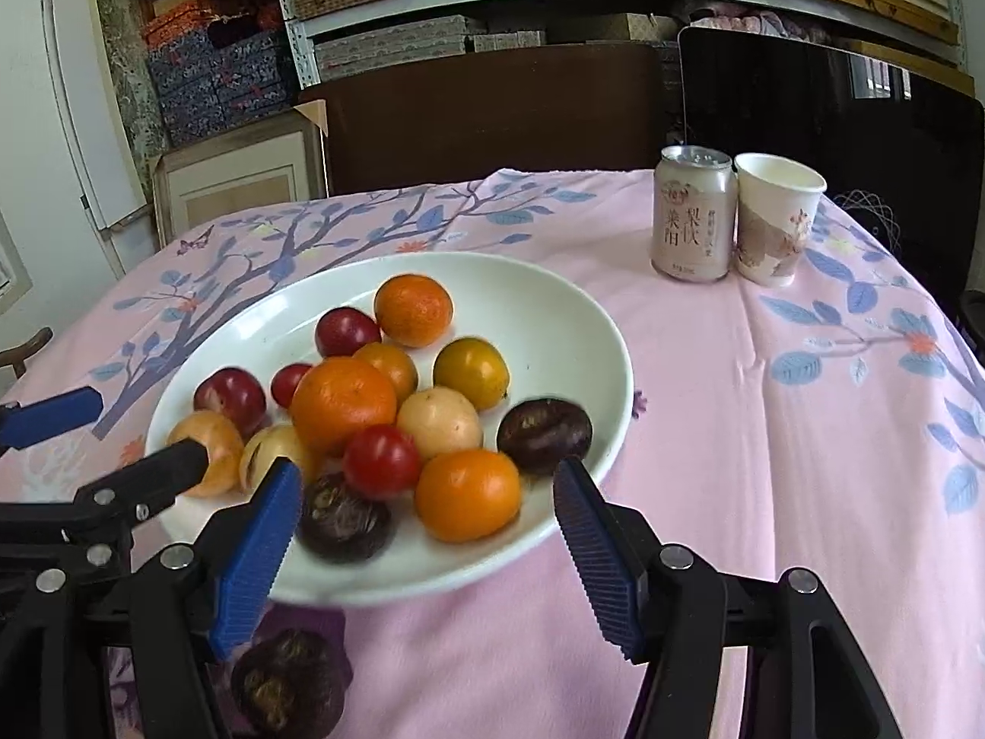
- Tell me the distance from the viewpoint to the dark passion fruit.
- 4.8 inches, roughly.
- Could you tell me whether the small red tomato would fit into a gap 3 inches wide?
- yes
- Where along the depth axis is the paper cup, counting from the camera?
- 9.7 inches from the camera.
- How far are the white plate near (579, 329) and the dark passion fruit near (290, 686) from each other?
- I'd say 8.6 inches.
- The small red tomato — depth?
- The depth is 6.6 inches.
